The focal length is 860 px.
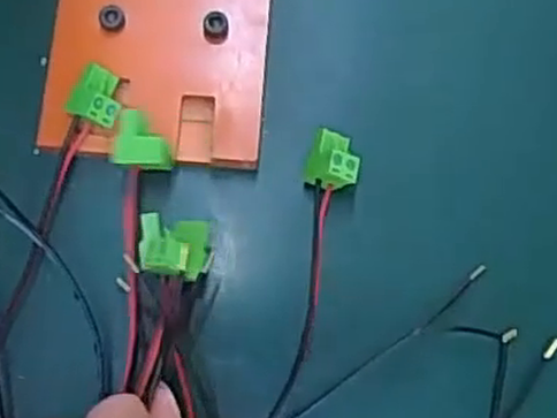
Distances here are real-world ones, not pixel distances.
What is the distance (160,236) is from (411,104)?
0.321ft

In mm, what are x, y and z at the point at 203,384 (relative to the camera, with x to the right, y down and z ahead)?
(-24, 54, 269)

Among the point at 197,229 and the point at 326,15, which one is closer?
the point at 197,229

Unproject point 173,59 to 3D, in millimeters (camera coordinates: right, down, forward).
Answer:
(-35, -50, 285)

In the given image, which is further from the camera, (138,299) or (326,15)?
(326,15)

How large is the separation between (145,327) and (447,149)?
117 millimetres

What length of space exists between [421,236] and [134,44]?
115 millimetres

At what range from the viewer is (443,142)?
294 mm

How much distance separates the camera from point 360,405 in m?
0.270

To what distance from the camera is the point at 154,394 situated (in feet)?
0.807

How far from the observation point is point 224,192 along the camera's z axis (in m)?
0.287

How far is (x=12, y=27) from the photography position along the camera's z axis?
29.6 centimetres

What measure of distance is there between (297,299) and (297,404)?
3.3 cm

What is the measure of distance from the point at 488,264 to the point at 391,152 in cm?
4.8

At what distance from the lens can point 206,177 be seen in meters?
0.288

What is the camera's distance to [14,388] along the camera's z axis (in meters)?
0.268

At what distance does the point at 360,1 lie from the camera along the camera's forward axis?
30.4 centimetres

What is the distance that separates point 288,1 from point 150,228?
0.312ft

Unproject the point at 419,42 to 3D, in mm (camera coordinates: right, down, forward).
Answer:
(50, -59, 303)

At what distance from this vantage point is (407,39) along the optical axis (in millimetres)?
303

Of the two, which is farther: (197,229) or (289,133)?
(289,133)
